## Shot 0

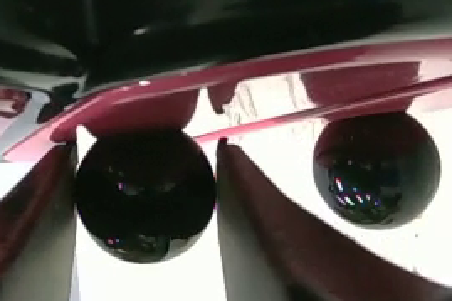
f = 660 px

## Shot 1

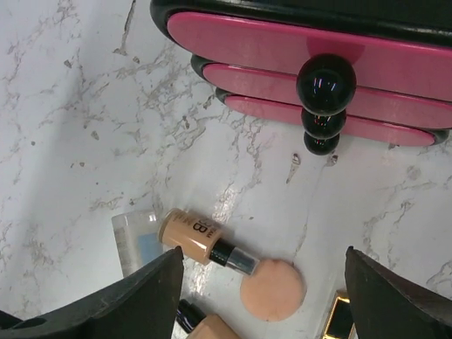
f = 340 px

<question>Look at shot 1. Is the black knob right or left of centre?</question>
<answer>right</answer>
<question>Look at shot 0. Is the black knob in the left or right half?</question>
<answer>right</answer>
